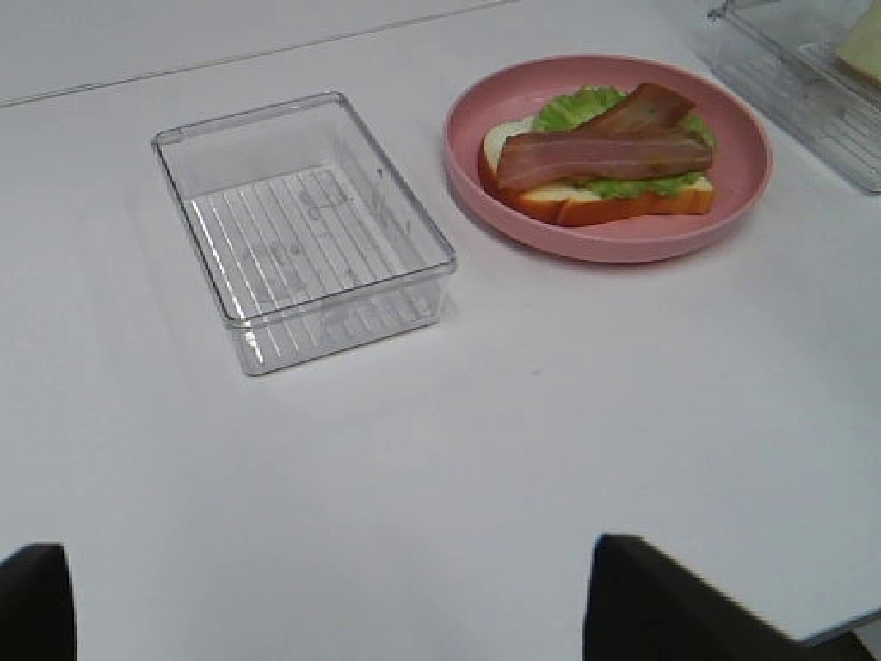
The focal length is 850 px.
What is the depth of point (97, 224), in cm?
56.9
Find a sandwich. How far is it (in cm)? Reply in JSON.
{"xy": [603, 155], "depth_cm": 54.2}
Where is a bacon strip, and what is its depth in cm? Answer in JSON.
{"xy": [534, 159], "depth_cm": 54.1}
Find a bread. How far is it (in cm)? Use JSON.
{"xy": [561, 205], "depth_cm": 53.3}
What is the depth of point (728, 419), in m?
0.447
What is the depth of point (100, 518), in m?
0.418
